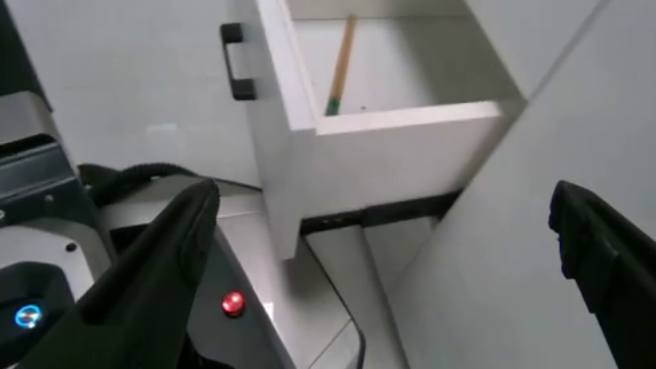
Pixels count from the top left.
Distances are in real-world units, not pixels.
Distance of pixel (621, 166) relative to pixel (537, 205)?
About 7.9 cm
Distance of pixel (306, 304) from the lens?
About 51.4 cm
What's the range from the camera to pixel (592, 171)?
About 25.9 cm
